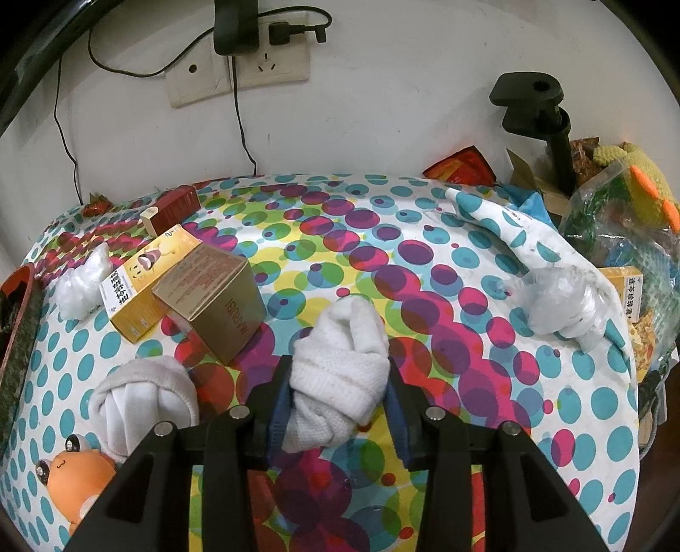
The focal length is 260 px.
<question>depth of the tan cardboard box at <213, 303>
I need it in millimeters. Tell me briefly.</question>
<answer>About 110 mm.</answer>
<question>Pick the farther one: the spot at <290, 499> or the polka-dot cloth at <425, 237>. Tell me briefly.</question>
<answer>I'd go with the polka-dot cloth at <425, 237>.</answer>
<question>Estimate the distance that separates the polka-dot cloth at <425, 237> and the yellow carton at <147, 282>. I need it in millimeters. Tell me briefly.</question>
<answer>~211 mm</answer>
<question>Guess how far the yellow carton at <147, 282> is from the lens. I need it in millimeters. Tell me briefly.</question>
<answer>138 mm.</answer>
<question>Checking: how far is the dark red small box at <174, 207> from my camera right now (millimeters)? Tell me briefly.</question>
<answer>It's about 219 mm away.</answer>
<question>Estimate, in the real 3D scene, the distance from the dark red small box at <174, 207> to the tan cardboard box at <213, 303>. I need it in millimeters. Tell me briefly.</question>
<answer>About 179 mm, straight-line.</answer>
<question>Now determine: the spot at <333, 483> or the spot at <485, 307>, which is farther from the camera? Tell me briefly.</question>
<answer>The spot at <485, 307>, it's more distant.</answer>
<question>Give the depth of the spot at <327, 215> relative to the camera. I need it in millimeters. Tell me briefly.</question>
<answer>Looks like 226 mm.</answer>
